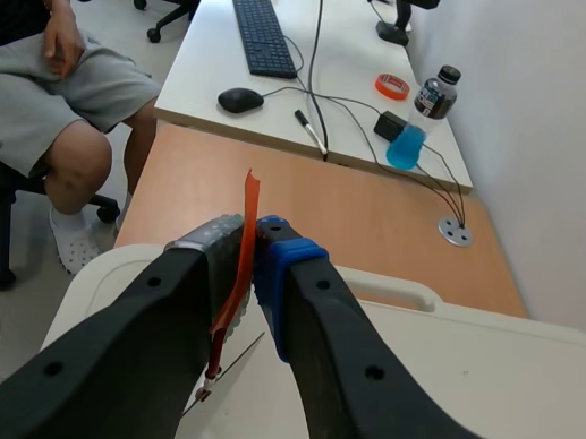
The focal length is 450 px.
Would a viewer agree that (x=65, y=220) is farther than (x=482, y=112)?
Yes

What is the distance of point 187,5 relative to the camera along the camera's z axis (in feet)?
7.639

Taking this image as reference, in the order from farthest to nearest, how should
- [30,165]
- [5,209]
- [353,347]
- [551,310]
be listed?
[5,209]
[30,165]
[551,310]
[353,347]

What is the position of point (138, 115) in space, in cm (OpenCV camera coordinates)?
(-34.6, -23.3, 99.5)

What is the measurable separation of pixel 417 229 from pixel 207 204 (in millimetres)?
389

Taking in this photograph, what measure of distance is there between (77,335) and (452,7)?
1404 mm

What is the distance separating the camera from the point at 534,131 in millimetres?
840

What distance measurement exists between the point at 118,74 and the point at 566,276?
96.0 centimetres

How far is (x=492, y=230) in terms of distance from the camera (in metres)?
0.892

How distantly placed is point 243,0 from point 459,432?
4.442ft

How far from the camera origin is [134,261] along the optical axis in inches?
14.71

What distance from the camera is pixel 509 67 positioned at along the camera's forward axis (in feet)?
3.096

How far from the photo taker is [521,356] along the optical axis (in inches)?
16.62

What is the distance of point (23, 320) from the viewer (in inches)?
46.27

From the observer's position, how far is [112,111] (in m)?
0.985

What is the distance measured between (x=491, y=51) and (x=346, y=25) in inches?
19.01

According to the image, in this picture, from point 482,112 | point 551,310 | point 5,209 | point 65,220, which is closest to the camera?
point 551,310

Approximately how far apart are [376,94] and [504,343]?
809 mm

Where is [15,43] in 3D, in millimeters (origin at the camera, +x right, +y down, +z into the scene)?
(-582, -370, 923)

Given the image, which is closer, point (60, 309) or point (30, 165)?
point (60, 309)

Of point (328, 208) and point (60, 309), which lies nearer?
point (60, 309)

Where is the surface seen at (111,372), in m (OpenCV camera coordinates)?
(-0.028, 0.024, 0.069)

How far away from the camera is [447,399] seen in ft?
1.218
